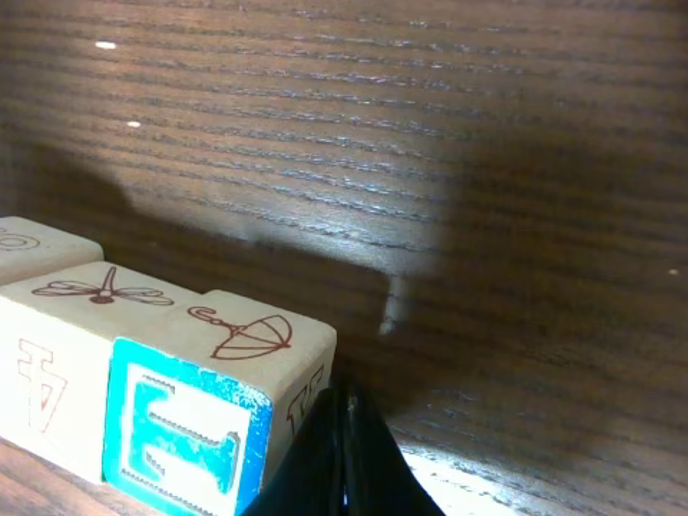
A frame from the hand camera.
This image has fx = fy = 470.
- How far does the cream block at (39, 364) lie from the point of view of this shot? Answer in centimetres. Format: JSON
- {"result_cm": 8.1}
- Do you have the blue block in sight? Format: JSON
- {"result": true}
